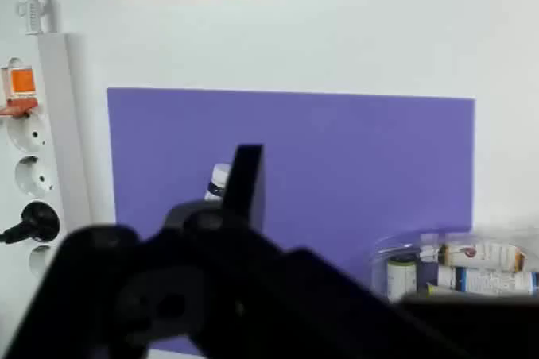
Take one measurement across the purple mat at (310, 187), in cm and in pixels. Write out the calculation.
Physical span ≈ 32.8 cm
Endpoints: (113, 181), (473, 192)
Apparent span = √((473 − 113)² + (192 − 181)²) = 360 px
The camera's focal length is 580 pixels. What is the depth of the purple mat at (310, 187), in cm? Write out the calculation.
Depth = focal length × physical span ÷ apparent span = 580 × 32.8 ÷ 360 = 52.8 cm
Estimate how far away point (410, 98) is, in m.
0.478
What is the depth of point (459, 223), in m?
0.486
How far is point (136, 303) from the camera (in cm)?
10.8
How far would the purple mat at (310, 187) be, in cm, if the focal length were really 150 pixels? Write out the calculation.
Depth = focal length × physical span ÷ apparent span = 150 × 32.8 ÷ 360 = 13.7 cm
